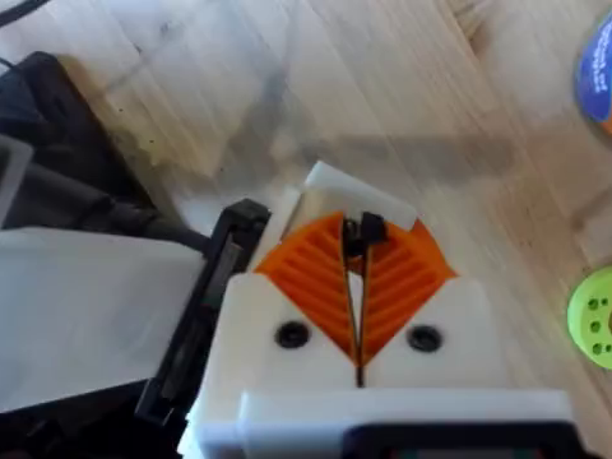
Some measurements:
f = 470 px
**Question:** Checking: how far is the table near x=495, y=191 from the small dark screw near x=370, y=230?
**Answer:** 231 mm

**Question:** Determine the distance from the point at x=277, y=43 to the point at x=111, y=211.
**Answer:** 217 mm

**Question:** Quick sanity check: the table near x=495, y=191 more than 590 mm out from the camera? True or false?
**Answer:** false

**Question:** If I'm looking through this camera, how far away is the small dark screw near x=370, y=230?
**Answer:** 180 mm

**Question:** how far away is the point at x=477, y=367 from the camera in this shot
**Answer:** 122 mm

